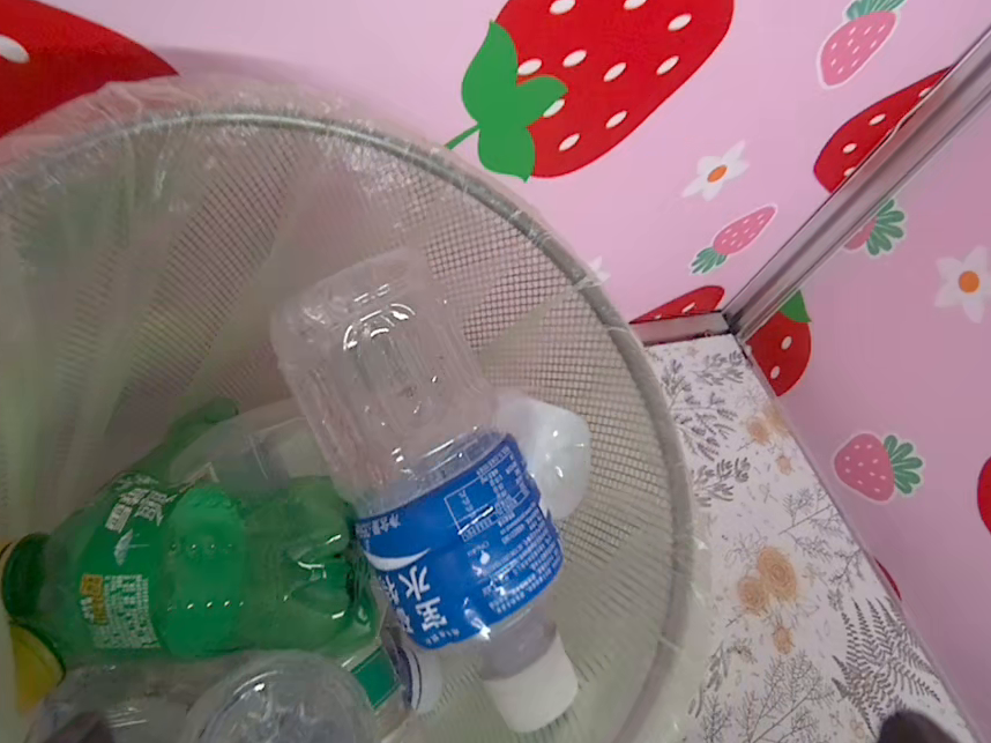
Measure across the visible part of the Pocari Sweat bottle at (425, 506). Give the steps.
Physical size ≈ 6.2 cm
Edges: (358, 537), (523, 462)
Size in the image = √((523 − 358)² + (537 − 462)²) = 181 px
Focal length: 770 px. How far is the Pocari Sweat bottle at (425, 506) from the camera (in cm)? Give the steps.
Depth = focal length × physical size ÷ size in the image = 770 × 6.2 ÷ 181 = 26.4 cm
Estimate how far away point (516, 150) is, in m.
0.526
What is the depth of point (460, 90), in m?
0.460
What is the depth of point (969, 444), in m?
0.711
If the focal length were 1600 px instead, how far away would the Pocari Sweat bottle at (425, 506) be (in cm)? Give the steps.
Depth = focal length × physical size ÷ size in the image = 1600 × 6.2 ÷ 181 = 54.8 cm
